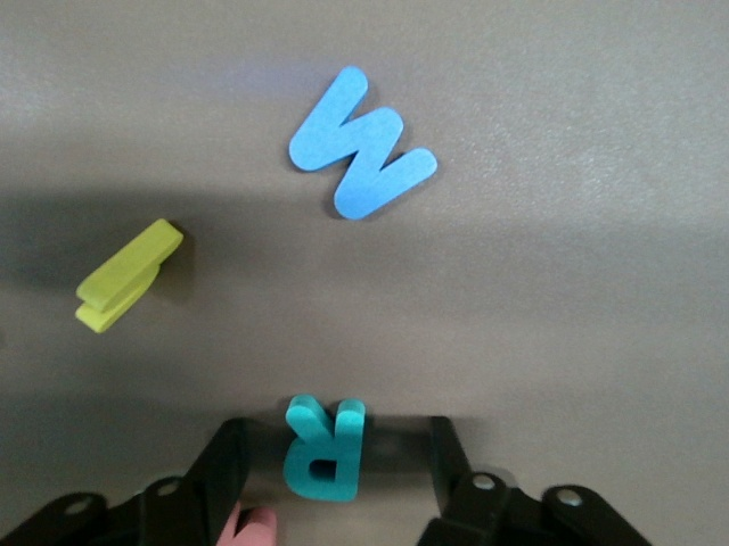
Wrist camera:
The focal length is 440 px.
Operator: From the camera, how far is point (378, 350)?
Robot: 14.5 centimetres
Operator: how far is point (567, 122) from point (40, 156) in real life
Robot: 16.3 centimetres
Operator: Say whether point (597, 520) sits closer to the lens than point (115, 207) does. (Y/N)
Robot: Y
Operator: Estimate the camera's range to point (100, 193).
Robot: 13.8 centimetres
